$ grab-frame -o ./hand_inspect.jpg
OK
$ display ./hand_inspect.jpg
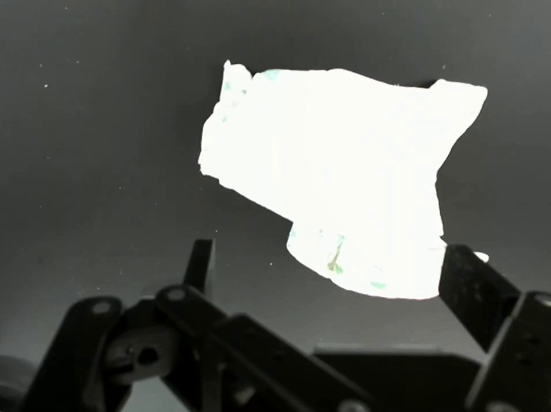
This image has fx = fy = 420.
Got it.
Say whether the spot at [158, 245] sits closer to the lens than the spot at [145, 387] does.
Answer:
yes
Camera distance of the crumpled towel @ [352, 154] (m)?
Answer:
0.302
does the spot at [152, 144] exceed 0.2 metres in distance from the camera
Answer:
yes
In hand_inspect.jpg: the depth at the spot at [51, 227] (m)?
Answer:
0.326
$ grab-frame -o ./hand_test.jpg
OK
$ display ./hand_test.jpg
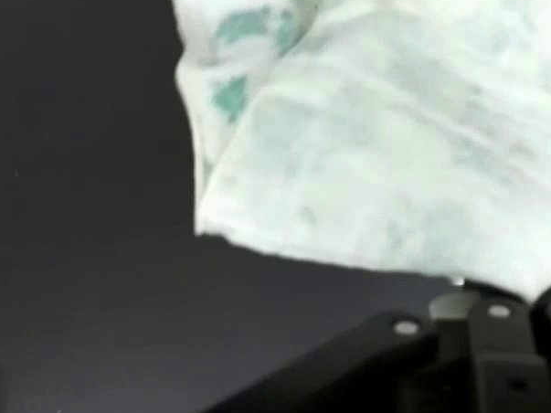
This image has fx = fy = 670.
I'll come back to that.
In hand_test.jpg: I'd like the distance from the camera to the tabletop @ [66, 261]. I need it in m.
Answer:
0.390
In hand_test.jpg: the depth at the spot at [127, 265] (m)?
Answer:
0.394
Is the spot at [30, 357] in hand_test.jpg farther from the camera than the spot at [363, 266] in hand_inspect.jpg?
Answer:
yes
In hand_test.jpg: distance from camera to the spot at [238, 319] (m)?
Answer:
0.421
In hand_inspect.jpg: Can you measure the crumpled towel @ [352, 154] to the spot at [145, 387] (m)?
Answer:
0.321
